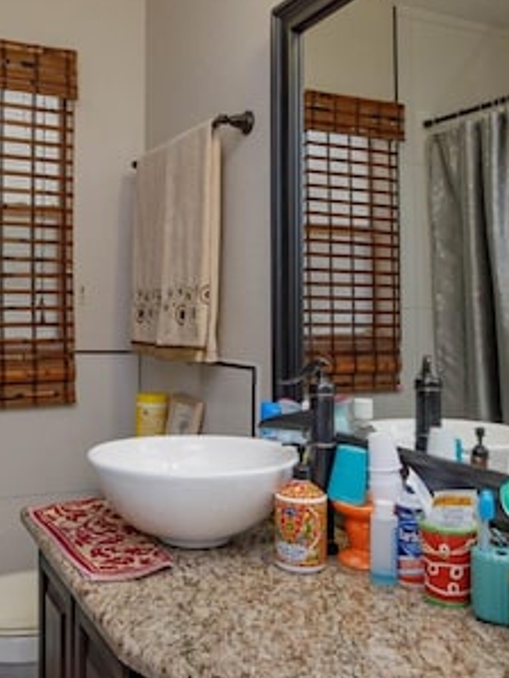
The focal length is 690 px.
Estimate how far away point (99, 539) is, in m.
1.251
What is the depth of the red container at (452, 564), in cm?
98.5
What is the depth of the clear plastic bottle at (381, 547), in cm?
107.9
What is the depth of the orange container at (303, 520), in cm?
112.0
